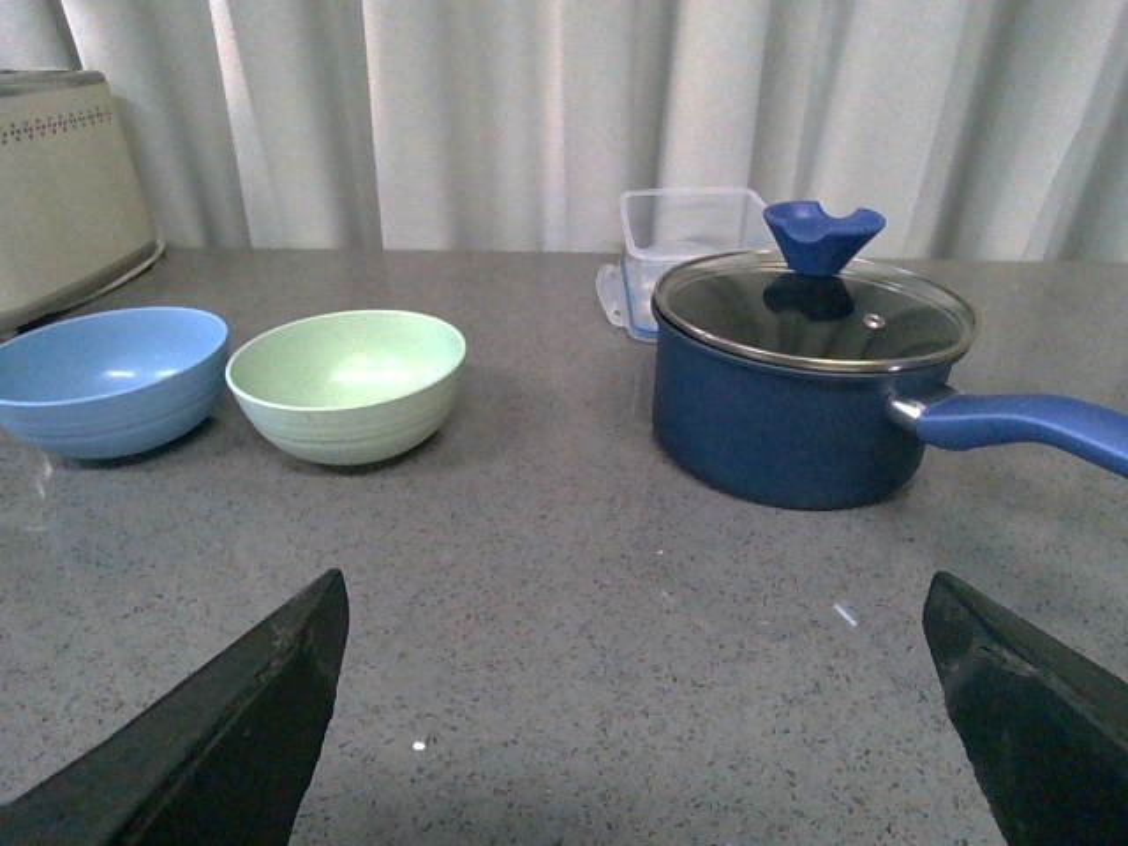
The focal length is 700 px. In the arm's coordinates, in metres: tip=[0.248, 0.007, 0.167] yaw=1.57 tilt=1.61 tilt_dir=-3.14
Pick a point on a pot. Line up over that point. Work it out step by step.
Pot: pixel (804, 395)
Going straight down, the gripper lands: below the picture
Gap right in the picture: about 0.101 m
Gap up in the picture: about 0.220 m
Picture right, in the arm's axes = (cos(yaw), sin(yaw)) = (cos(1.57), sin(1.57)) = (0.001, 1.000)
Picture up, in the arm's axes = (-sin(yaw), cos(yaw)) = (-1.000, 0.001)
Move = gap right * picture right + gap up * picture up = 0.101 * (0.001, 1.000) + 0.220 * (-1.000, 0.001) = (-0.220, 0.101) m
New position = tip + move = (0.248, 0.007) + (-0.220, 0.101) = (0.028, 0.108) m
Distance to move = sqrt((-0.220)^2 + 0.101^2) = 0.242 m
Lined up before the move (within 0.02 m)? 0.242 >= 0.02, so no
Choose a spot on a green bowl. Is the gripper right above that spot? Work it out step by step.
Green bowl: pixel (346, 386)
Going straight down, the gripper lands: below the picture
Gap right in the picture: about -0.156 m
Gap up in the picture: about 0.340 m
Picture right, in the arm's axes = (cos(yaw), sin(yaw)) = (cos(1.57), sin(1.57)) = (0.001, 1.000)
Picture up, in the arm's axes = (-sin(yaw), cos(yaw)) = (-1.000, 0.001)
Move = gap right * picture right + gap up * picture up = -0.156 * (0.001, 1.000) + 0.340 * (-1.000, 0.001) = (-0.340, -0.156) m
New position = tip + move = (0.248, 0.007) + (-0.340, -0.156) = (-0.092, -0.149) m
Distance to move = sqrt((-0.340)^2 + (-0.156)^2) = 0.374 m
Lined up (within 0.02 m)? 0.374 >= 0.02, so no
